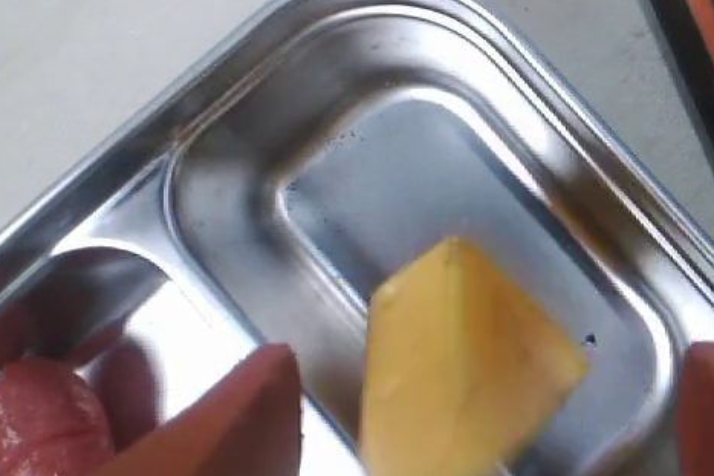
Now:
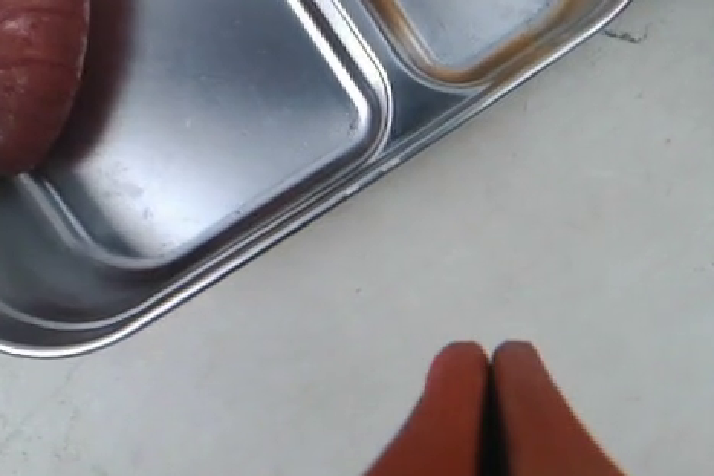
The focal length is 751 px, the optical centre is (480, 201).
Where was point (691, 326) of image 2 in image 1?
out of view
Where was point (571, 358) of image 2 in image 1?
out of view
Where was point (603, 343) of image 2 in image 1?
out of view
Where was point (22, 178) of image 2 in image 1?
out of view
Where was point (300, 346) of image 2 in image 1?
out of view
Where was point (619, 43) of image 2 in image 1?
out of view
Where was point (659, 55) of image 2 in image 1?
out of view
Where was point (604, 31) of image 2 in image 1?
out of view
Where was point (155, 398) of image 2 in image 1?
out of view
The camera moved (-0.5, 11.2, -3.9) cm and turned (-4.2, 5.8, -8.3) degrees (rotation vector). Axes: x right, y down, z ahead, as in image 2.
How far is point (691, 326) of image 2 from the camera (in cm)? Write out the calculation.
Same point in image 1: out of view, so can't triangulate
Depth by eye ≈ 26.5 cm
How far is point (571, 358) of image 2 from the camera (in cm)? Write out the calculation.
Same point in image 1: out of view, so can't triangulate
Depth by eye ≈ 26.3 cm
